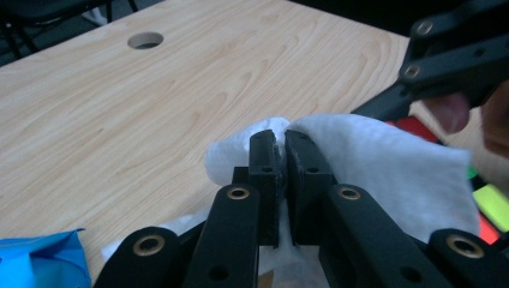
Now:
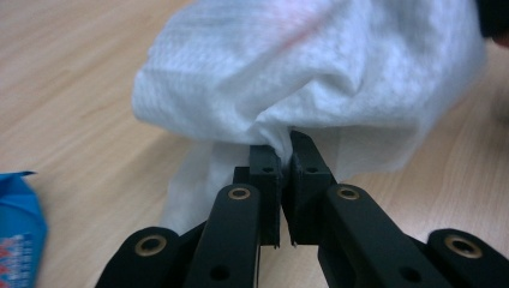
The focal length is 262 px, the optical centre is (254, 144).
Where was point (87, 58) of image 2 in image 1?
[119, 117]
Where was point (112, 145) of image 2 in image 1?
[146, 201]
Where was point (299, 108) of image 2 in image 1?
hidden
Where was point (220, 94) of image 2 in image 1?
hidden
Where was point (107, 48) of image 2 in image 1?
[138, 109]
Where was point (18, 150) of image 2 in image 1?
[60, 204]
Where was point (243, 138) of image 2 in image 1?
hidden
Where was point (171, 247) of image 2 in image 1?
on the gripper
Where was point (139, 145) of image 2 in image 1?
[171, 202]
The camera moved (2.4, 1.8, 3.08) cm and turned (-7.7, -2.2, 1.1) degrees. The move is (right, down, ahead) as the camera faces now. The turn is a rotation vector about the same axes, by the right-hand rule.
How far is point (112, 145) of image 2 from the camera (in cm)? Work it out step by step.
Same point in image 1: (146, 201)
Lens distortion: small
With the camera's turn undone = (146, 201) rotated by (7.7, 2.2, -1.1) degrees = (160, 166)
Parallax in x = 160 − 112 = 48 px
Pixels from centre = 160 − 254 = -94 px
Depth = (focal length × move right − pixels from centre × move ahead) / parallax = (262 × 2.4 − (-94) × 3.08) / 48 = (628.8 − (-289.52)) / 48 = 918.32 / 48 = 19.1 cm
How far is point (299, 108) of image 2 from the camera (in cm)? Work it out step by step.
Same point in image 1: hidden, so can't triangulate
Depth ≈ 8.5 cm
